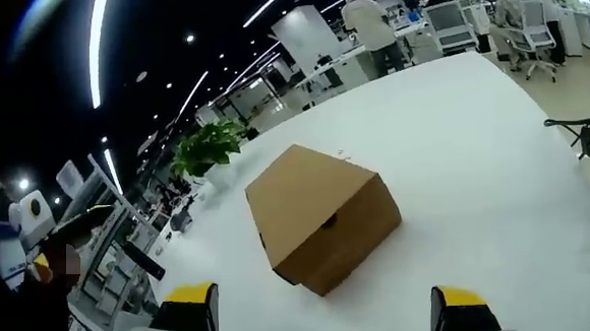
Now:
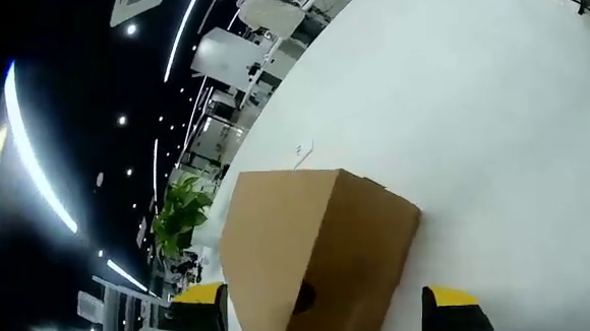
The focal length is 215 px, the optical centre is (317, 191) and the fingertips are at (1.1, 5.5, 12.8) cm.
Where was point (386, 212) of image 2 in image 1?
[385, 207]
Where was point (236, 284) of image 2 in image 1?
[261, 212]
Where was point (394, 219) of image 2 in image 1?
[387, 214]
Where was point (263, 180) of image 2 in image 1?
[314, 157]
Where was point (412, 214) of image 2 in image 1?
[397, 219]
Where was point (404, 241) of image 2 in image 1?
[386, 230]
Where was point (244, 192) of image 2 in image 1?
[292, 158]
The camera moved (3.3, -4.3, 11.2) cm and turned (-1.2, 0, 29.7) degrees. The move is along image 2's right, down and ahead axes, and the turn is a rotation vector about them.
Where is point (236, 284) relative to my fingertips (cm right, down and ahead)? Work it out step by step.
In image 1: (261, 212)
Lens distortion: too large to triangulate
Depth ~ 20.4 cm
Right of the camera ~ -8.7 cm
Down from the camera ~ 10.0 cm
Offset = (right, down, depth) - fingertips = (-8.7, 10.0, 20.4) - (1.1, 5.5, 12.8) = (-9.8, 4.5, 7.6) cm
Would the fingertips close on that exact spot? no
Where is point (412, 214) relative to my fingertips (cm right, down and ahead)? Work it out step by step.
In image 1: (397, 219)
Lens distortion: too large to triangulate
Depth ~ 15.2 cm
Right of the camera ~ 7.2 cm
Down from the camera ~ 1.7 cm
Offset = (right, down, depth) - fingertips = (7.2, 1.7, 15.2) - (1.1, 5.5, 12.8) = (6.1, -3.8, 2.4) cm
Would the fingertips close on that exact spot? no
